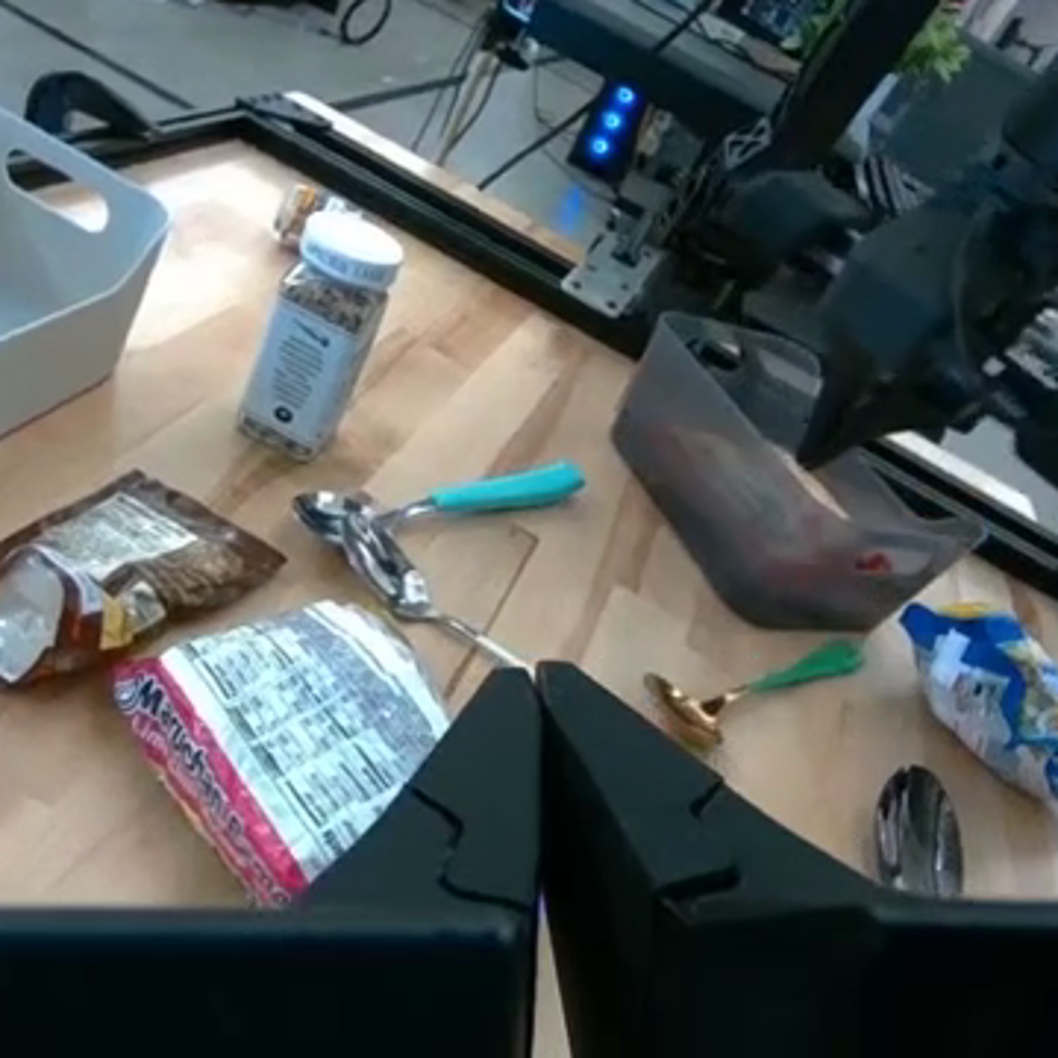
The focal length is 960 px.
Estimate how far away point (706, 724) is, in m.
0.411
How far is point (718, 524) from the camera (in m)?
0.514
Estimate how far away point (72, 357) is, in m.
0.400
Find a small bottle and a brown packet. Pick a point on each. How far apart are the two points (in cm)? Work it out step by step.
Small bottle: at (330, 295), depth ≈ 40.9 cm
Brown packet: at (133, 559), depth ≈ 35.2 cm
Difference in the image plane ≈ 13.0 cm
Depth difference = 40.9 - 35.2 = 5.7 cm
Total distance = √(difference in the image plane² + depth difference²) = √(13.0² + 5.7²) = 14.2 cm
